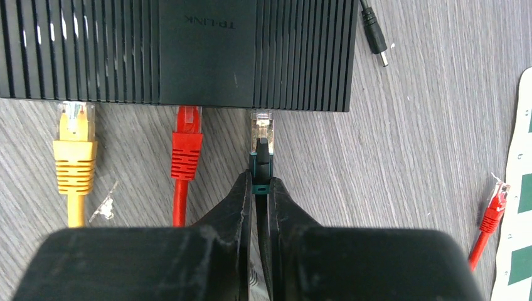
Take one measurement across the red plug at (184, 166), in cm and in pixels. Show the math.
Actual span ≈ 1.1 cm
Opposite edges: (171, 165), (196, 167)
Apparent span = sqrt((196 - 171)^2 + (167 - 165)^2) = 25 px
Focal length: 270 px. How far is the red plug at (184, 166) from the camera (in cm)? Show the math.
Depth = focal length * actual span / apparent span = 270 * 1.1 / 25 = 11.9 cm
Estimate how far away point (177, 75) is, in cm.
10.7
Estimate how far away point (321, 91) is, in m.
0.127
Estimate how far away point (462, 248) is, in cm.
22.8
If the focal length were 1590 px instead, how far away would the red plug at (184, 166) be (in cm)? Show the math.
Depth = focal length * actual span / apparent span = 1590 * 1.1 / 25 = 70.0 cm
